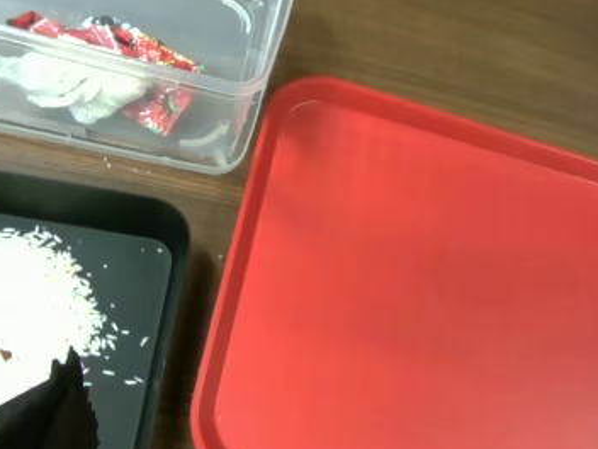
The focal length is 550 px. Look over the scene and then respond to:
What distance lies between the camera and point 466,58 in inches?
19.55

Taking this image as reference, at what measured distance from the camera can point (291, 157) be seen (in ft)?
1.36

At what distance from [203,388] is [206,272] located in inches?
2.92

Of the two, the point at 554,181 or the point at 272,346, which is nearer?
the point at 272,346

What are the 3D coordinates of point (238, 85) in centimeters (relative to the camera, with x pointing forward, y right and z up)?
(30.4, -3.2, 7.6)

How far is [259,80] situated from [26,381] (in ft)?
0.68

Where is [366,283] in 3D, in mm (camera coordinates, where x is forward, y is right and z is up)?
(385, 48, -41)

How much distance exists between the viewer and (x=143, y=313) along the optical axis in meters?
0.35

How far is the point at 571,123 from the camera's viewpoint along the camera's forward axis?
1.611 ft

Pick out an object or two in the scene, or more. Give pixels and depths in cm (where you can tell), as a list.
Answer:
- napkin (51, 72): 33.8 cm
- black tray (153, 269): 35.9 cm
- red wrapper (104, 39)

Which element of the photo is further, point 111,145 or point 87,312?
point 111,145

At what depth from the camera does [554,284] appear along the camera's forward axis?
41.5 cm

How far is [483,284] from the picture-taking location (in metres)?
0.40

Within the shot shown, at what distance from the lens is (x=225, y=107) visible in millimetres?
355

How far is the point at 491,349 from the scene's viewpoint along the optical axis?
0.38 m

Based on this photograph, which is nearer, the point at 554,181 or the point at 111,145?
the point at 111,145

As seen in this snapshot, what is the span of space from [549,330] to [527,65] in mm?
262

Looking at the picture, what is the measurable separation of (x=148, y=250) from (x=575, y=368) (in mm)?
313
